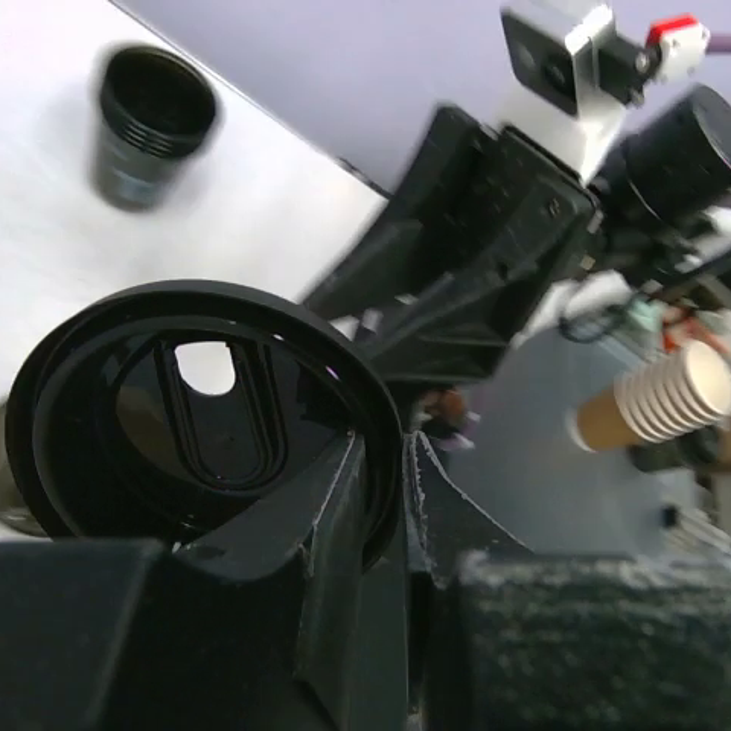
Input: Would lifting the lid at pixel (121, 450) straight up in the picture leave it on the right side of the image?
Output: no
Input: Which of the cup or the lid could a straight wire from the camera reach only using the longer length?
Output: the cup
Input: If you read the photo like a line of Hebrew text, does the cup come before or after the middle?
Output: after
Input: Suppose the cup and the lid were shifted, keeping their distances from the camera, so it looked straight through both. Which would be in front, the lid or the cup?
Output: the lid
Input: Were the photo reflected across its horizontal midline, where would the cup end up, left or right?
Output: left
